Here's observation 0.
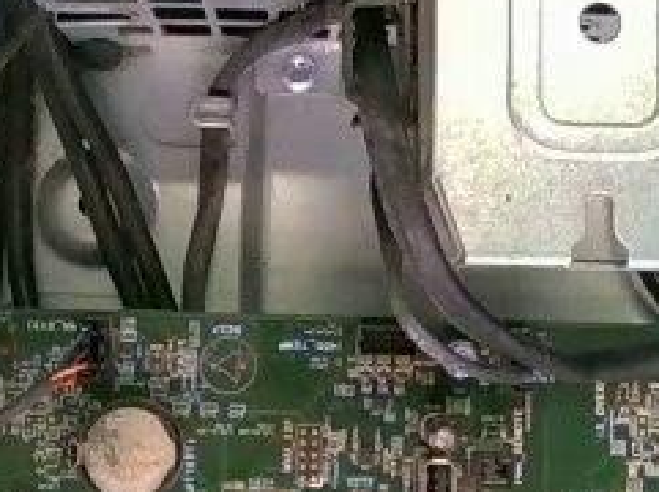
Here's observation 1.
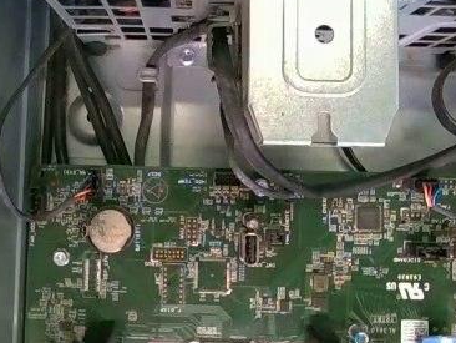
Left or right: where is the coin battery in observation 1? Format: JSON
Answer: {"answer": "left"}
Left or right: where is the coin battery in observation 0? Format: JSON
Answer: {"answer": "left"}
